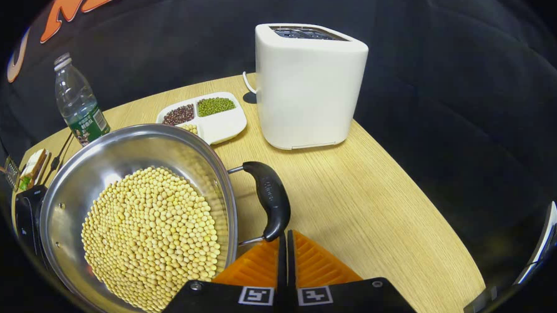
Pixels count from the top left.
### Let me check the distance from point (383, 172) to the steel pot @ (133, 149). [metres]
approximately 0.329 m

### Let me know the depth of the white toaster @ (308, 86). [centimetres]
approximately 19.0 cm

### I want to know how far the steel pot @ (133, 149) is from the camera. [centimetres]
approximately 21.5 cm

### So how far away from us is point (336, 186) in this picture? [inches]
approximately 8.6 in

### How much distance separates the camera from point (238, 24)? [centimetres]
approximately 41.1 cm

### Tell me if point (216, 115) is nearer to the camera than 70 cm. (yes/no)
yes

